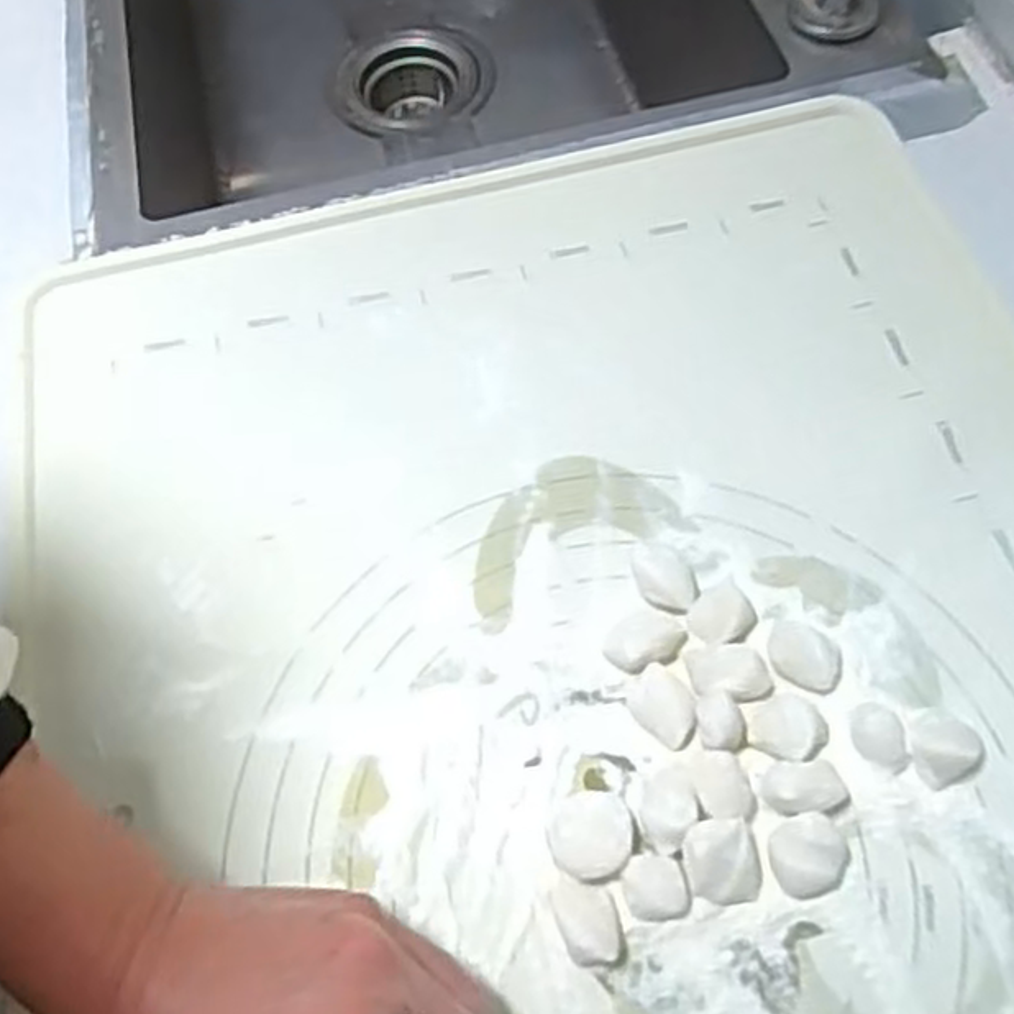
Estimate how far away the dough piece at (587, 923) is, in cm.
37.9
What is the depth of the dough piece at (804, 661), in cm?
42.3
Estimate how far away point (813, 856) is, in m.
0.378
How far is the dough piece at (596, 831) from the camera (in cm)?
39.3
